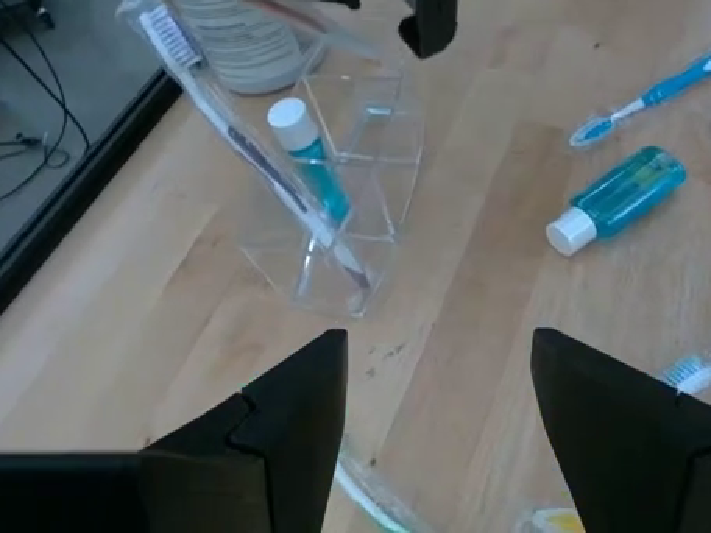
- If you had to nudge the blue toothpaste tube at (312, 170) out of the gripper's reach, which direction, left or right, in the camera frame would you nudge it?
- Left
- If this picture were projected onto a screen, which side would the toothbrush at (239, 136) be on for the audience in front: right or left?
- Left
